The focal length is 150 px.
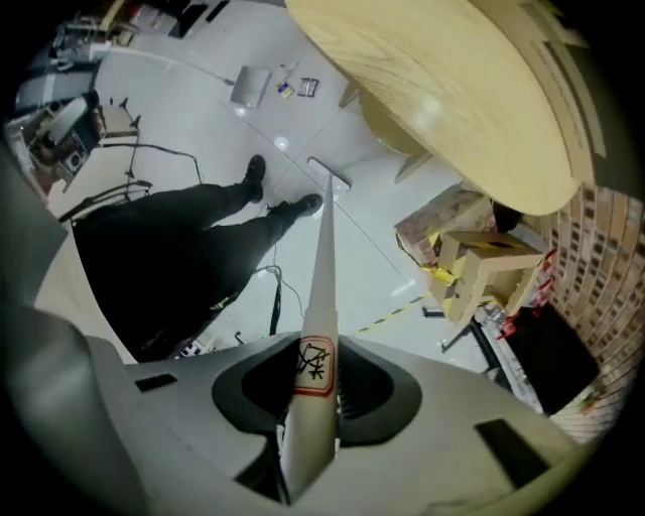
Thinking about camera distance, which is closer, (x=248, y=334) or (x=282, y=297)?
(x=282, y=297)

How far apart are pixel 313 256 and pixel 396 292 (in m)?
0.651

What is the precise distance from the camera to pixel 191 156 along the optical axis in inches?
31.62

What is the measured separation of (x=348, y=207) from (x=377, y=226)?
0.661 ft

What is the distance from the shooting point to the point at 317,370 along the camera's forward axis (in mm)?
82

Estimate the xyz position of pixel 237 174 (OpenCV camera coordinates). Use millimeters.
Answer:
(-506, -520, 836)

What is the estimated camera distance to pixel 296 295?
1.195 m

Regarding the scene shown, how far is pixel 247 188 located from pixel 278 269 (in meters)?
0.597

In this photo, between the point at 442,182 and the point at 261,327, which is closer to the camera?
the point at 442,182

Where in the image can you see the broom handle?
(320,303)

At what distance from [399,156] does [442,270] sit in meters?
0.588

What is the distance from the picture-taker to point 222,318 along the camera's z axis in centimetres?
162.7

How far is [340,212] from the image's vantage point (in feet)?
2.747

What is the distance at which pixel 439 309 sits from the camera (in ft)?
3.184

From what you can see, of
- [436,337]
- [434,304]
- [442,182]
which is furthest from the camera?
[436,337]

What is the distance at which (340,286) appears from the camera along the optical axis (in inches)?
42.20

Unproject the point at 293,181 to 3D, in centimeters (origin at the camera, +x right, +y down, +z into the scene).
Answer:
(-13.1, -42.1, 80.4)

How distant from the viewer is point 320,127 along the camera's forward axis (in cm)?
64.2
